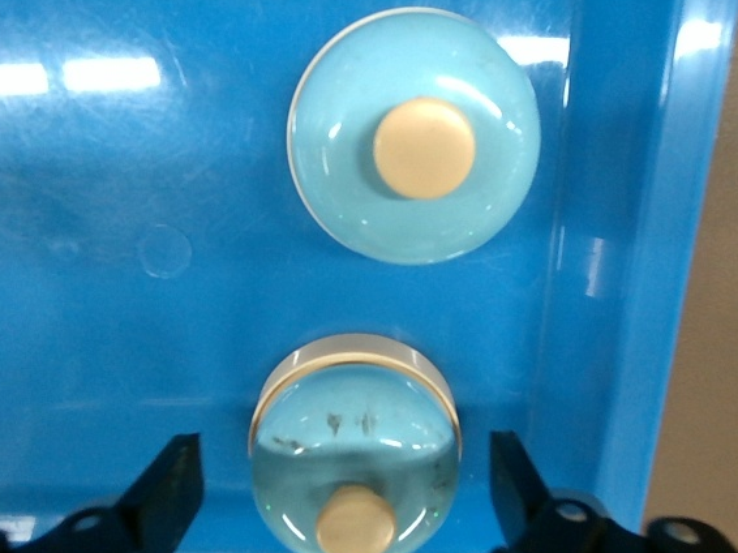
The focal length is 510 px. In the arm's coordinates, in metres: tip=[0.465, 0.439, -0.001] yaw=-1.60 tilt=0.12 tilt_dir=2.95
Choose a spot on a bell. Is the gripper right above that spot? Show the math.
Bell: at (356, 459)
Spot straight below the gripper: (345, 442)
Offset right in the image: about 0.006 m
Offset up in the image: about 0.020 m (as if seen from straight overhead; perspective puts the point's pixel below the landing spot)
Image right, in the arm's axes = (cos(yaw), sin(yaw)) = (cos(-1.60), sin(-1.60)) = (-0.029, -1.000)
Image up, in the arm's axes = (-sin(yaw), cos(yaw)) = (1.000, -0.029)
Move = offset right * image right + offset up * image up = 0.006 * (-0.029, -1.000) + 0.020 * (1.000, -0.029) = (0.020, -0.007) m
Target = tip + move = (0.465, 0.439) + (0.020, -0.007) = (0.485, 0.432) m
Distance to move = sqrt(0.020^2 + (-0.007)^2) = 0.021 m
Lined up (within 0.02 m)? 0.021 >= 0.02, so no
